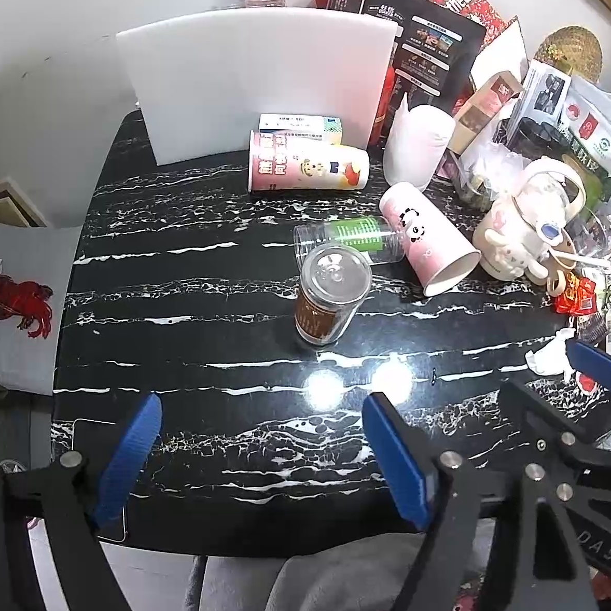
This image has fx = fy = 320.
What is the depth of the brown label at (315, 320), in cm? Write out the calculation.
Real size: about 4.1 cm
Opposite edges: (295, 305), (330, 331)
Size in pixels = sqrt((330 - 295)^2 + (331 - 305)^2) = 44 px
Depth = focal length * real size / size in pixels = 320 * 4.1 / 44 = 29.8 cm
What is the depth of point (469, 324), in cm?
35.6
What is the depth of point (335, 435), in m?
0.32
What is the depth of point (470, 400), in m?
0.32
